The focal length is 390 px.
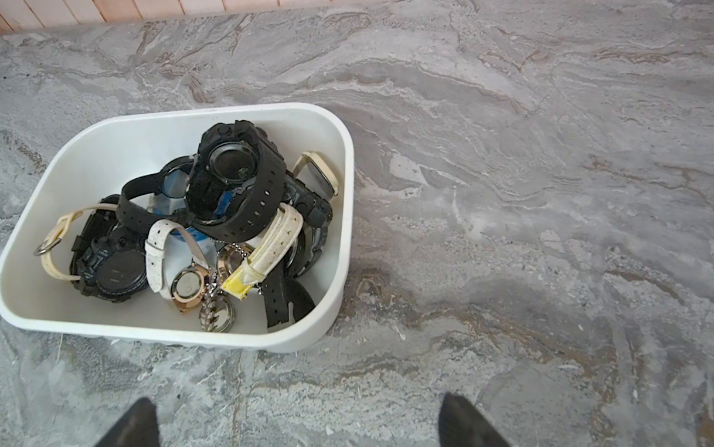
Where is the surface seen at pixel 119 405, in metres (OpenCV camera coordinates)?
(-0.168, 0.119, 0.264)

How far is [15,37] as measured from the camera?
0.521m

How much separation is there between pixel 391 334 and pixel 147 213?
18.8 centimetres

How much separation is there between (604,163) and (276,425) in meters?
0.289

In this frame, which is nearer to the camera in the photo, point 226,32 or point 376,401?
point 376,401

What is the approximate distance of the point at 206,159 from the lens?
10.48 inches

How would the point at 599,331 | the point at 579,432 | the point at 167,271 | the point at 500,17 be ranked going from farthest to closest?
the point at 500,17 → the point at 167,271 → the point at 599,331 → the point at 579,432

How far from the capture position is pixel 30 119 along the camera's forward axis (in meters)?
0.422

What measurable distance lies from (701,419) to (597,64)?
0.834ft

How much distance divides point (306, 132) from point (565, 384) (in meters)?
0.223

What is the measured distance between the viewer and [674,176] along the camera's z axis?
1.006ft

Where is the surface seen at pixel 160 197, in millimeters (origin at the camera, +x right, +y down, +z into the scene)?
(-160, -20, 299)

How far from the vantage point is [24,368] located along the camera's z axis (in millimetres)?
282

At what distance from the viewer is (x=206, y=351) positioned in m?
0.277

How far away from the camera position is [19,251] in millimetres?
257

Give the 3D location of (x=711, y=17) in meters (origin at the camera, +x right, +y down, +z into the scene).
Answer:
(0.301, -0.167, 0.375)

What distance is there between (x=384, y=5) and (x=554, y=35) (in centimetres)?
17.4

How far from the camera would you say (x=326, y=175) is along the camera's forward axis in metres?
0.296

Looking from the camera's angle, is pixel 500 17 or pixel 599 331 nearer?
pixel 599 331

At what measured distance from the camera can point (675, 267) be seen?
278mm

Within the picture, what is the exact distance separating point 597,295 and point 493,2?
0.293 metres

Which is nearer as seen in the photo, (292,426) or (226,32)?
(292,426)

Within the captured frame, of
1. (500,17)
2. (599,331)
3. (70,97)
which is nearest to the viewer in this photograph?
(599,331)
